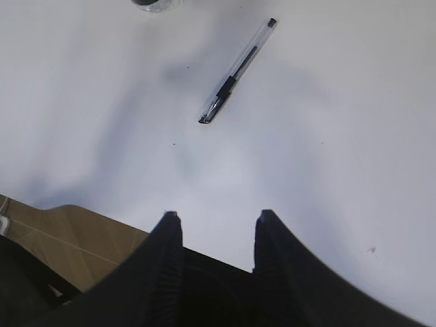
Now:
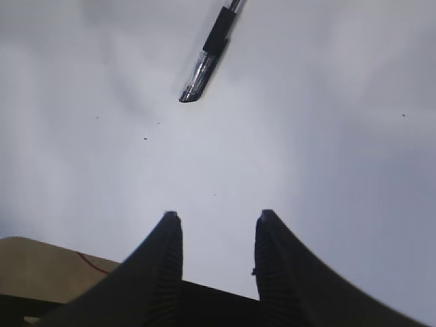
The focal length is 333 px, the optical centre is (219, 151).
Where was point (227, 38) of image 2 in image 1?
[230, 92]
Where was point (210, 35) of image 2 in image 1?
[221, 88]
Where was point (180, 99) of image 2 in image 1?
[199, 121]
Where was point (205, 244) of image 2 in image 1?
[198, 218]
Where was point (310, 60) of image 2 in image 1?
[273, 107]
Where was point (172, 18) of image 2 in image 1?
[202, 79]
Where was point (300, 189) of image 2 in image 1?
[262, 183]
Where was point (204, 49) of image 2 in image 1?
[216, 95]
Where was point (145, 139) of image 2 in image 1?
[173, 144]
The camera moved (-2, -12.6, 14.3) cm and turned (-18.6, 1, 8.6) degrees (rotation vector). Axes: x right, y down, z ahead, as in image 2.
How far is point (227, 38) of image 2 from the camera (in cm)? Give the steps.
Same point in image 1: (230, 92)
Lens distortion: small
Without the rotation = (230, 92) rotated by (18.6, -1, -8.6) degrees = (206, -31)
Parallax in y = -31 - 38 = -69 px
Pixels from centre = -31 - 151 = -182 px
Depth = (focal length * move down - pixels from centre * move ahead) / parallax = (333 * (-12.6) - (-182) * 14.3) / (-69) = (-4195.8 - (-2602.6)) / (-69) = -1593.2 / (-69) = 23.1 cm
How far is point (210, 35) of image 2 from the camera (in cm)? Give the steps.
Same point in image 1: (221, 88)
Lens distortion: small
Without the rotation = (221, 88) rotated by (18.6, -1, -8.6) degrees = (196, -35)
Parallax in y = -35 - 35 = -70 px
Pixels from centre = -35 - 151 = -186 px
Depth = (focal length * move down - pixels from centre * move ahead) / parallax = (333 * (-12.6) - (-186) * 14.3) / (-70) = (-4195.8 - (-2659.8)) / (-70) = -1536 / (-70) = 21.9 cm
